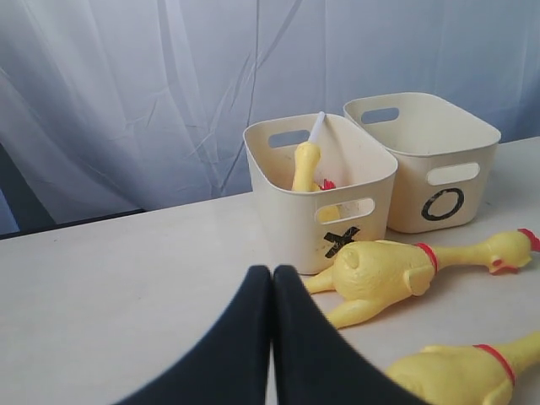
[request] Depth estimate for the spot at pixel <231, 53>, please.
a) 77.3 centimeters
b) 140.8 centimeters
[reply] a
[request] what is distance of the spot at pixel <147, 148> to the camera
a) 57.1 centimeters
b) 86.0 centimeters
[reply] b
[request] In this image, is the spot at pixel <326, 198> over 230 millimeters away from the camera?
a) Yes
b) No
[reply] a
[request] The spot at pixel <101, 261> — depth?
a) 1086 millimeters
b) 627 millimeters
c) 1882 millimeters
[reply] b
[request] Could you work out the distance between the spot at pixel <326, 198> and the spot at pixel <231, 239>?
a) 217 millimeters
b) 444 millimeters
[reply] a
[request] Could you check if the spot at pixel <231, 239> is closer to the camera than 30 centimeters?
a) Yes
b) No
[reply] b
